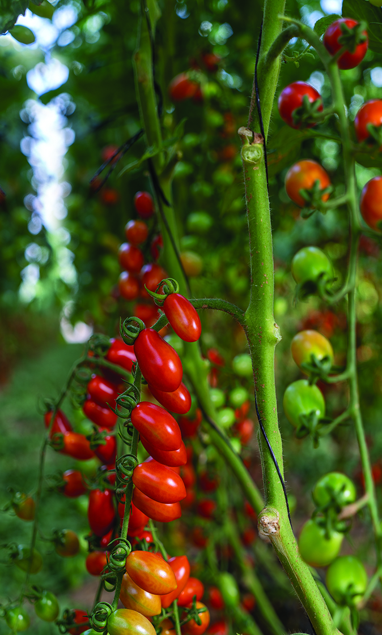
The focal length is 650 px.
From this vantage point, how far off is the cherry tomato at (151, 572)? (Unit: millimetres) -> The camera is 430mm from the cherry tomato at (151, 572).
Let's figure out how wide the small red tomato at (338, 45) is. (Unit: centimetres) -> It's about 2.8cm across.
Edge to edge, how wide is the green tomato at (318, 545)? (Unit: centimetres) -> Best guess: 2.7cm.
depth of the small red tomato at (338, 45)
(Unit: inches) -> The depth is 16.7in.
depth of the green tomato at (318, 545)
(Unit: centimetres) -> About 43.3cm from the camera.
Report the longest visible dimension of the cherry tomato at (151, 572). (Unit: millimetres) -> close to 39mm
